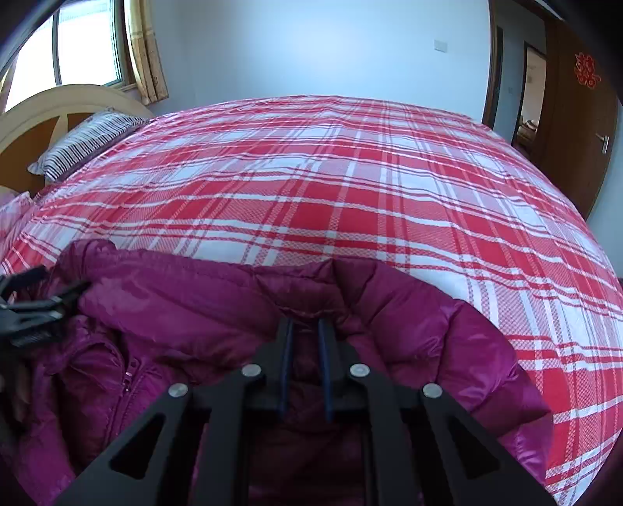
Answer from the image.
What's the depth to the spot at column 106, row 237? Roughly is fine.
=> 210 mm
Tell me the distance between the magenta puffer jacket at column 218, row 311 and the red-and-white plaid bedspread at column 331, row 187. Roughly is fine.
=> 167 mm
Which one is closer up, the spot at column 131, row 197 or the magenta puffer jacket at column 218, row 311?
=> The magenta puffer jacket at column 218, row 311
